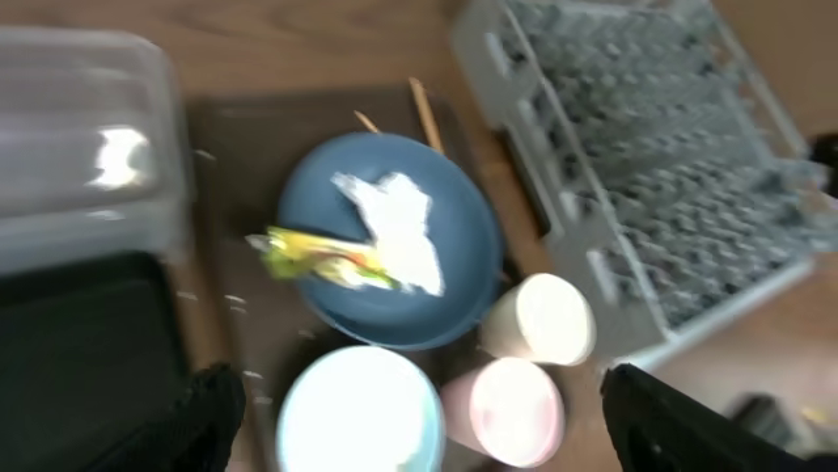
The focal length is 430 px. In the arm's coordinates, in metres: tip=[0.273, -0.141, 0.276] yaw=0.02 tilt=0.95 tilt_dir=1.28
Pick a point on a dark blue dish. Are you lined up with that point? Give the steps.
Dark blue dish: pixel (397, 320)
Where the gripper would land if it went straight down: (283, 416)
Error right in the picture ≈ 0.093 m
Error up in the picture ≈ 0.084 m
Picture right, in the arm's axes = (cos(yaw), sin(yaw)) = (cos(0.02), sin(0.02)) = (1.000, 0.020)
Picture up, in the arm's axes = (-sin(yaw), cos(yaw)) = (-0.020, 1.000)
Move = error right · picture right + error up · picture up = 0.093 · (1.000, 0.020) + 0.084 · (-0.020, 1.000) = (0.091, 0.086) m
New position = tip + move = (0.273, -0.141) + (0.091, 0.086) = (0.364, -0.055) m
Length of the move = √(0.091² + 0.086²) = 0.125 m
Lined up (within 0.02 m)? 0.125 ≥ 0.02, so no
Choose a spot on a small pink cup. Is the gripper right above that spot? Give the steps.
Small pink cup: pixel (502, 400)
Where the gripper would land if it went straight down: (283, 416)
Error right in the picture ≈ 0.155 m
Error up in the picture ≈ 0.015 m
Picture right, in the arm's axes = (cos(yaw), sin(yaw)) = (cos(0.02), sin(0.02)) = (1.000, 0.020)
Picture up, in the arm's axes = (-sin(yaw), cos(yaw)) = (-0.020, 1.000)
Move = error right · picture right + error up · picture up = 0.155 · (1.000, 0.020) + 0.015 · (-0.020, 1.000) = (0.155, 0.018) m
New position = tip + move = (0.273, -0.141) + (0.155, 0.018) = (0.428, -0.123) m
Length of the move = √(0.155² + 0.018²) = 0.156 m
Lined up (within 0.02 m)? 0.156 ≥ 0.02, so no
